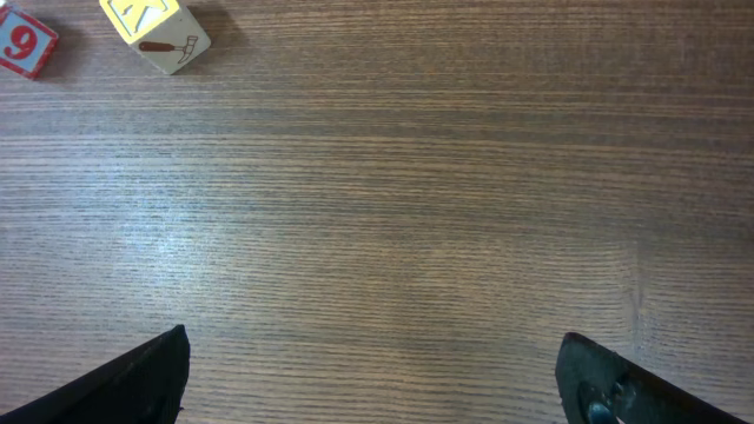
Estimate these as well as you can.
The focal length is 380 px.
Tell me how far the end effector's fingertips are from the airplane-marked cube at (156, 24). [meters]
0.174
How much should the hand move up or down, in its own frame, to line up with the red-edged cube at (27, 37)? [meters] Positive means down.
-0.071
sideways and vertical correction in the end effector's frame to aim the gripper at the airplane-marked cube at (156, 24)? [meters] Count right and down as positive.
[-0.100, -0.077]
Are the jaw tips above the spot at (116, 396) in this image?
yes
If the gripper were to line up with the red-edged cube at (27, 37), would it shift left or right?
left
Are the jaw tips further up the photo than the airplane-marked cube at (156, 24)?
no
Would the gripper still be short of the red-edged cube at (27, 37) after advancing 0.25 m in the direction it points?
no
